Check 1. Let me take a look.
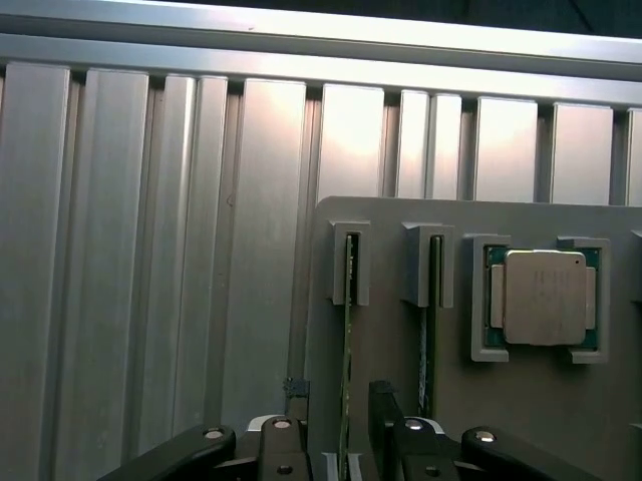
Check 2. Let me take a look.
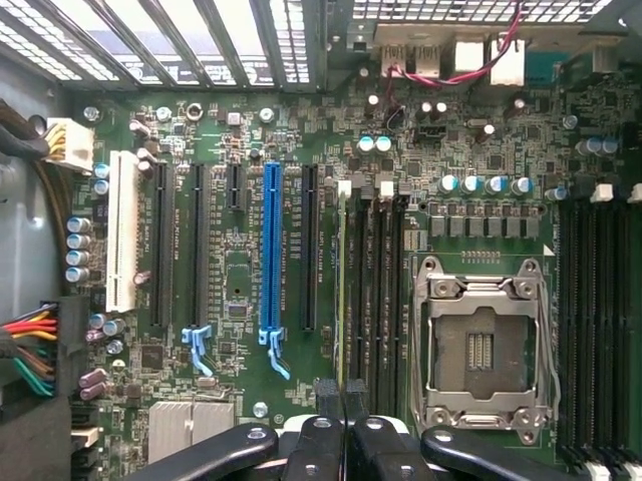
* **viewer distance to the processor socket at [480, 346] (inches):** 8.6
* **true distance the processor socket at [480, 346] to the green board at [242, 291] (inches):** 5.4
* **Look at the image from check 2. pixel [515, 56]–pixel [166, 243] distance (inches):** 8.1
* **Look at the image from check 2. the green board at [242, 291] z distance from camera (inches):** 8.8
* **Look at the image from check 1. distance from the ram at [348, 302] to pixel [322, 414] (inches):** 2.6
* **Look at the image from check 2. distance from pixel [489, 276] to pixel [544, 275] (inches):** 1.3
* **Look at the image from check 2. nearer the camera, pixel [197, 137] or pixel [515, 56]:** pixel [515, 56]
